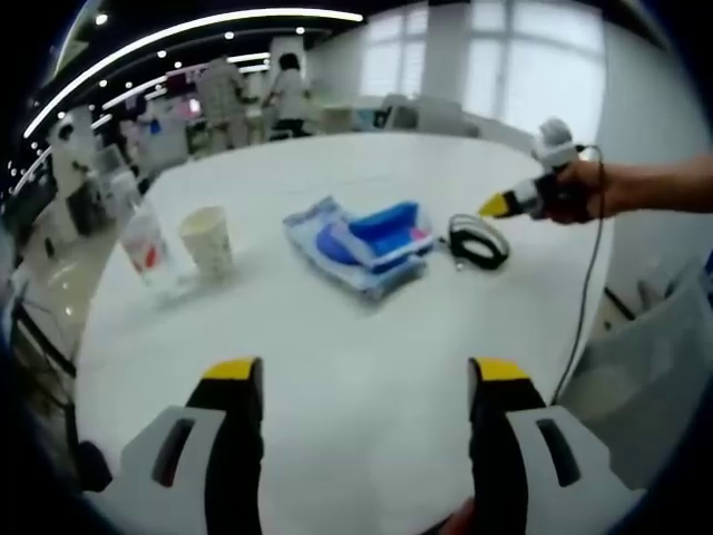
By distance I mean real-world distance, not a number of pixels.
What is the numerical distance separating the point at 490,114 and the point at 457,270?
2.57 m

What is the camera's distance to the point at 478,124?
2058 mm

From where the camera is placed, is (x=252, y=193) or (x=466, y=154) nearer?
(x=252, y=193)

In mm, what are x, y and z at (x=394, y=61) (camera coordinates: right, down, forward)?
(470, -3126, 2673)

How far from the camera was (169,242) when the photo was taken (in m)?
0.33

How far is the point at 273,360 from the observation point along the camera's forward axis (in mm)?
204

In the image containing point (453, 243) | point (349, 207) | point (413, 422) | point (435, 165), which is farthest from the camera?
point (435, 165)

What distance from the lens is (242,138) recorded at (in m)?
2.12

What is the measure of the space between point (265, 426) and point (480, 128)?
2830mm

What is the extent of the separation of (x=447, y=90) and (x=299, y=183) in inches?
111.97

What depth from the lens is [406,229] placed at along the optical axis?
348 mm

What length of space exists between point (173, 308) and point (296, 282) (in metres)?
0.18

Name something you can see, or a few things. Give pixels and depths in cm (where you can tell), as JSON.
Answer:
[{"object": "pale paper cup", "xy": [207, 239], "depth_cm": 23.5}, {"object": "cable", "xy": [477, 240]}, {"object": "clear plastic cup", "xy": [148, 250]}]

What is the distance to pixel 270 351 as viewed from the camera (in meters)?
0.21

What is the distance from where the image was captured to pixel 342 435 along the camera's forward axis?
0.16m

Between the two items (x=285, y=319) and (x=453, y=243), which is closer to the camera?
(x=285, y=319)

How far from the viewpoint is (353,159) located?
69.7cm

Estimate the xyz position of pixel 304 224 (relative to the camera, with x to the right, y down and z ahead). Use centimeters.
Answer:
(-9.7, -6.2, 37.2)
